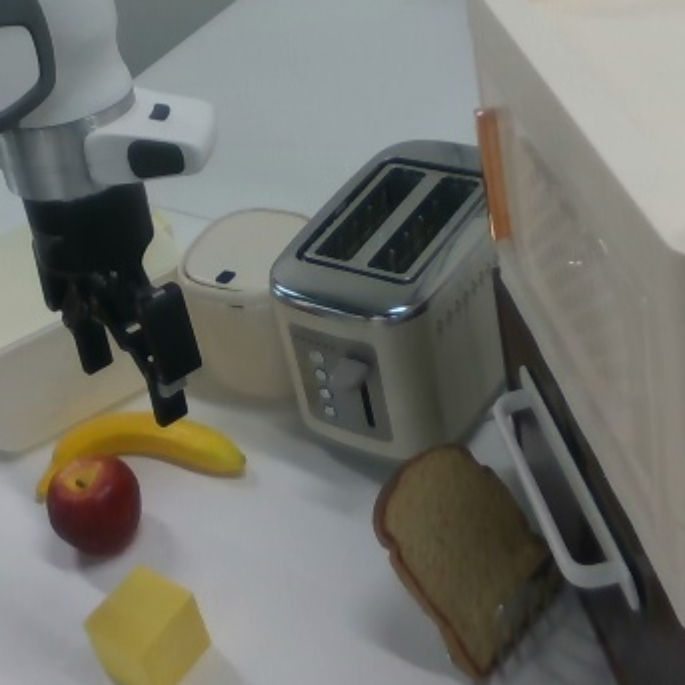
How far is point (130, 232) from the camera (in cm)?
73.1
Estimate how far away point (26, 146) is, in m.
0.69
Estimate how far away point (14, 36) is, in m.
0.62
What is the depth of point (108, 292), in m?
0.75
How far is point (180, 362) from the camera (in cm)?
73.9
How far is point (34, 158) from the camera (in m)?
0.69
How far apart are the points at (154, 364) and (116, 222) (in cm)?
9.5
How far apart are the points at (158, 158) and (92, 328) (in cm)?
18.8
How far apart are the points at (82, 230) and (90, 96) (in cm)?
8.5
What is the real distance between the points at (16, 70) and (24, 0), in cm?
3.8
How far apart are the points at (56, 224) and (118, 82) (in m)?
0.09
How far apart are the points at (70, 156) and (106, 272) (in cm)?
8.8
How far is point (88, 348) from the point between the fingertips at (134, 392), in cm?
4.8
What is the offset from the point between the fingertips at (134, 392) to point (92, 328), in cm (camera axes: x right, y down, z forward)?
-3.0, -4.1, 1.9
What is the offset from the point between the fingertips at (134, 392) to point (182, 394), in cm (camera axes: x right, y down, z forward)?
3.4, -0.6, -5.0
